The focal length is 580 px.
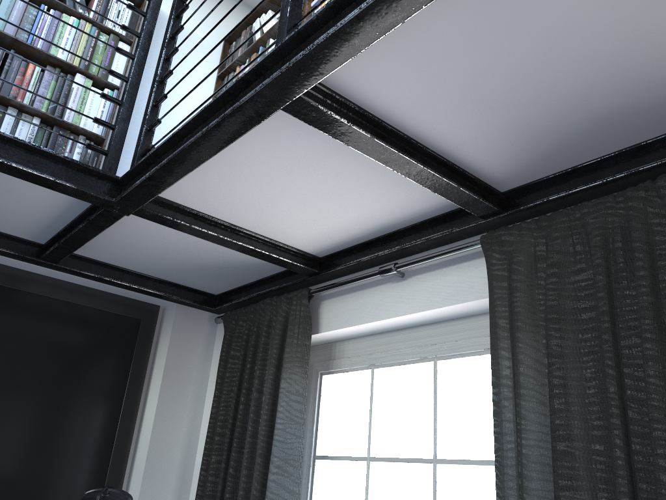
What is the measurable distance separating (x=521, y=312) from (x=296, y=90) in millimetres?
839

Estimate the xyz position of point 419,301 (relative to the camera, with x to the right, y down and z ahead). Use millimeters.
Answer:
(302, 262, 2020)

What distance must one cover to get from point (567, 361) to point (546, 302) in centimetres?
16

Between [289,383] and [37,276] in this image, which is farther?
[37,276]

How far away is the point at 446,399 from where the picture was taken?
1.97m

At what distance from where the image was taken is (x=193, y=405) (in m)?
2.88

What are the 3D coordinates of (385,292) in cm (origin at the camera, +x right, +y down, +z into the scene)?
(20, 25, 217)

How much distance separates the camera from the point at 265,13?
3404 mm

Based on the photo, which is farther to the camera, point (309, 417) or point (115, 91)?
point (115, 91)

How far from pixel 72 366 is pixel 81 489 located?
0.54 m

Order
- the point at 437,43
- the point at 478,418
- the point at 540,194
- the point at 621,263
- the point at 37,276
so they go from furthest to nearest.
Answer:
the point at 37,276, the point at 478,418, the point at 540,194, the point at 621,263, the point at 437,43

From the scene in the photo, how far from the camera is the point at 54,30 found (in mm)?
2629

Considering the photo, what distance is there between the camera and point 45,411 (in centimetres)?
255

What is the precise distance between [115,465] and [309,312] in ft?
4.01

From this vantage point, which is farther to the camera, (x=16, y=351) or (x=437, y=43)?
(x=16, y=351)

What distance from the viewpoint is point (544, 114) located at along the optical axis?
1.41 meters

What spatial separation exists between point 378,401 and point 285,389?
36 centimetres

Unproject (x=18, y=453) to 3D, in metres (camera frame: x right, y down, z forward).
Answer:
(-1.33, 0.96, 2.44)

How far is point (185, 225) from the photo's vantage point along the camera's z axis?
2057 mm

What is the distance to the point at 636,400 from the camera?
129cm

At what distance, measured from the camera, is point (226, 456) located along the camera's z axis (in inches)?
94.7

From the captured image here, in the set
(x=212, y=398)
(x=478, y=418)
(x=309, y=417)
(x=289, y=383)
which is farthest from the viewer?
(x=212, y=398)

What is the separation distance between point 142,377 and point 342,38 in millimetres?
2283
